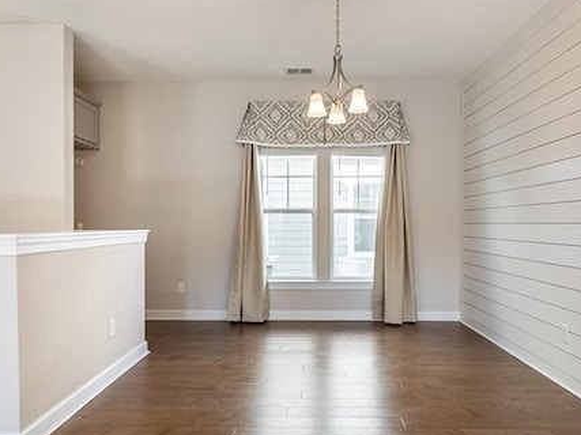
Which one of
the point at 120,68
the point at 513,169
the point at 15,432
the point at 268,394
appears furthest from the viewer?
the point at 120,68

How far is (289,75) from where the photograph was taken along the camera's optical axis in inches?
181

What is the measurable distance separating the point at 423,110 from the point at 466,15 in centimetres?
162

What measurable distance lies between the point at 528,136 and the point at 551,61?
0.55m

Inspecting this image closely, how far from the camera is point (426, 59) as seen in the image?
4.06 meters

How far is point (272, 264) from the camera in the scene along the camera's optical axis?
193 inches

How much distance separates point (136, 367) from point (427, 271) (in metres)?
3.15

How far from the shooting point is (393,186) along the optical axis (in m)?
4.66

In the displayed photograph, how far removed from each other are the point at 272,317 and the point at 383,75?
2.92 metres

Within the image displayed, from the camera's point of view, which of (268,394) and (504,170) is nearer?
(268,394)

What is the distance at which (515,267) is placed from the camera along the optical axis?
340 centimetres

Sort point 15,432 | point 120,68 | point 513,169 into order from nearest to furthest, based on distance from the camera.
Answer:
point 15,432, point 513,169, point 120,68

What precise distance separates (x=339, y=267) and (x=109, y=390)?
2.74 metres

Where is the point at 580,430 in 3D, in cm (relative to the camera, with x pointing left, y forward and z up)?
(-155, 216, -114)

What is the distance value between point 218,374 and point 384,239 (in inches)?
93.7

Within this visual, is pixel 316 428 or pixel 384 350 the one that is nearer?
pixel 316 428

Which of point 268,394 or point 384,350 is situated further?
point 384,350

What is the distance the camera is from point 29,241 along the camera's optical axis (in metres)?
2.18

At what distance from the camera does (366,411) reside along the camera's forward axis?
2442mm

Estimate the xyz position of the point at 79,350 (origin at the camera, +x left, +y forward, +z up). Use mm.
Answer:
(1283, 2639, -814)

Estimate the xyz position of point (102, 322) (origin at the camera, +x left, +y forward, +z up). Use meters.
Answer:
(1.27, 2.93, -0.72)

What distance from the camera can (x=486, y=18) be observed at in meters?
3.21

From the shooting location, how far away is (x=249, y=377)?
3020mm
